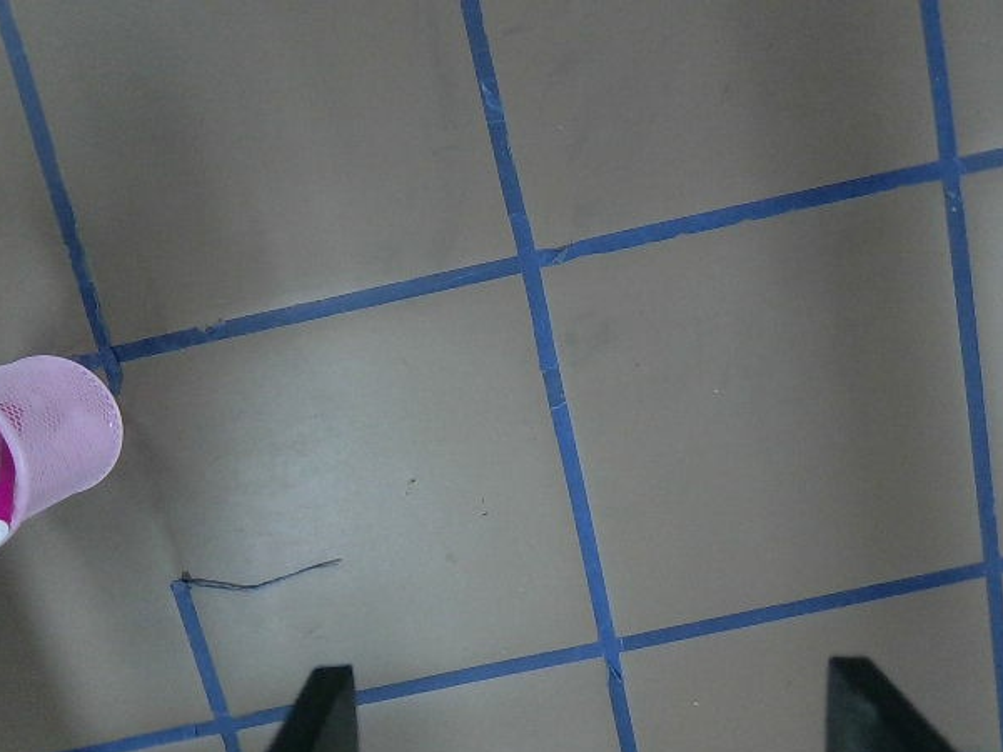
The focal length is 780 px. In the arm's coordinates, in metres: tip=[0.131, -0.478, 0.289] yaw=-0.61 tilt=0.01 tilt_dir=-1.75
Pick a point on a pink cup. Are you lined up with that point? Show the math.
Pink cup: at (55, 417)
Spot straight below the gripper: (549, 440)
Gap right in the picture ≈ -0.249 m
Gap up in the picture ≈ 0.028 m
Picture right, in the arm's axes = (cos(yaw), sin(yaw)) = (cos(-0.61), sin(-0.61)) = (0.820, -0.573)
Picture up, in the arm's axes = (-sin(yaw), cos(yaw)) = (0.573, 0.820)
Move = gap right × picture right + gap up × picture up = -0.249 × (0.820, -0.573) + 0.028 × (0.573, 0.820) = (-0.188, 0.166) m
Target = tip + move = (0.131, -0.478) + (-0.188, 0.166) = (-0.057, -0.312) m
Length of the move = √((-0.188)² + 0.166²) = 0.251 m
Lined up (within 0.02 m)? 0.251 ≥ 0.02, so no
